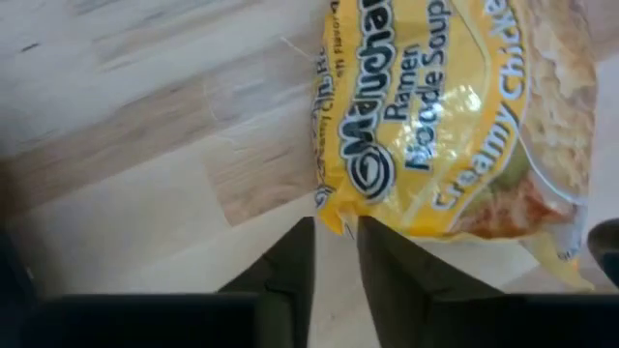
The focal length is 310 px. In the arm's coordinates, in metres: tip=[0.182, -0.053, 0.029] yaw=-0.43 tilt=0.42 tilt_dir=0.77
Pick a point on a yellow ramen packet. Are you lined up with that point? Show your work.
Yellow ramen packet: at (455, 115)
Going straight down, the gripper lands at: (340, 231)
Error right in the image ≈ 0.038 m
Error up in the image ≈ 0.039 m
Image right, in the arm's axes = (cos(yaw), sin(yaw)) = (cos(-0.43), sin(-0.43)) = (0.909, -0.417)
Image up, in the arm's axes = (-sin(yaw), cos(yaw)) = (0.417, 0.909)
Move = error right × image right + error up × image up = 0.038 × (0.909, -0.417) + 0.039 × (0.417, 0.909) = (0.051, 0.020) m
Target = tip + move = (0.182, -0.053) + (0.051, 0.020) = (0.233, -0.033) m
Distance to move = √(0.051² + 0.020²) = 0.055 m
Lined up (within 0.02 m)? 0.055 ≥ 0.02, so no
